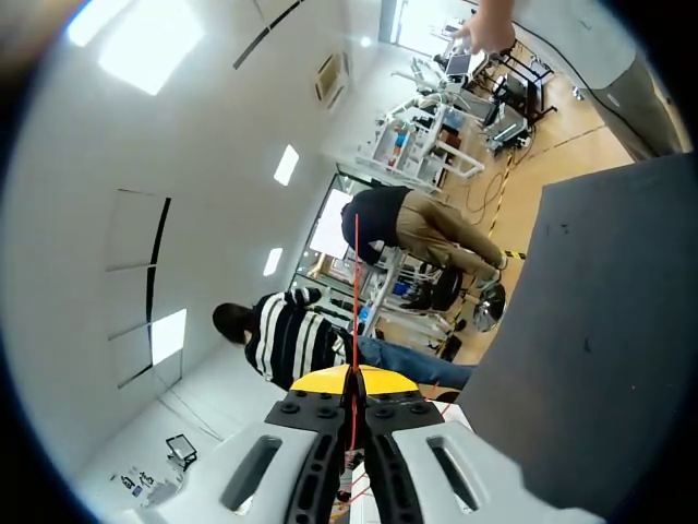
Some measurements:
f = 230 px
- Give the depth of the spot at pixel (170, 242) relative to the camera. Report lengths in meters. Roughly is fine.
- Approx. 1.6 m
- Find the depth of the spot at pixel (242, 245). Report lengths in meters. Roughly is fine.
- Approx. 3.0 m
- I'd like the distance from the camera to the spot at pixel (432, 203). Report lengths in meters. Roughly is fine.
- Approx. 1.3 m
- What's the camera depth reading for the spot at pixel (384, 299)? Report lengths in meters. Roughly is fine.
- Approx. 1.8 m
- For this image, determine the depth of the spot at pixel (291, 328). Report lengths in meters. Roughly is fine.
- Approx. 1.0 m
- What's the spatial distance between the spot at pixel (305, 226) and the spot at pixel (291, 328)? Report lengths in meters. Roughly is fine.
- Approx. 4.6 m
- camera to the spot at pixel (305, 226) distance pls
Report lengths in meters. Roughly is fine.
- Approx. 5.3 m
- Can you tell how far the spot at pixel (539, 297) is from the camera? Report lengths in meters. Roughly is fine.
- Approx. 0.3 m
